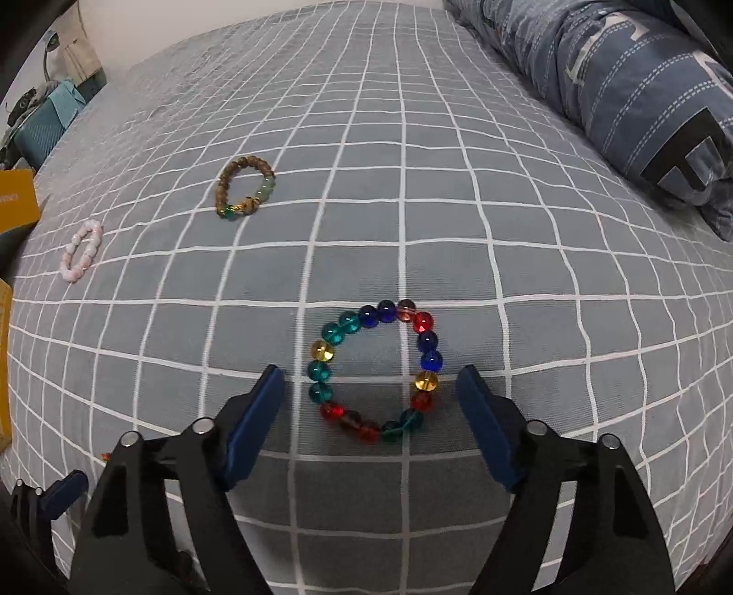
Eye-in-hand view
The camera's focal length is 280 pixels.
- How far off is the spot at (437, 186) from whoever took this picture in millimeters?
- Approximately 174 mm.
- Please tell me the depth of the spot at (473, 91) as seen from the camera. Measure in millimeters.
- 286 mm from the camera.
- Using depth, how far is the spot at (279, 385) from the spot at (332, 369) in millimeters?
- About 26 mm.
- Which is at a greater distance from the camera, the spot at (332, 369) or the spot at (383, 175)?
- The spot at (383, 175), I'd say.
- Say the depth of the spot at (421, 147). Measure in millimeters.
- Looks like 201 mm.
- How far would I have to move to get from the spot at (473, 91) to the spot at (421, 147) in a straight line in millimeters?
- approx 202 mm
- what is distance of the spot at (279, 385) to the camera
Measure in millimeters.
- Its depth is about 105 mm.
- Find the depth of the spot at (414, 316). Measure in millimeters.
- The camera is 129 mm from the spot at (414, 316).
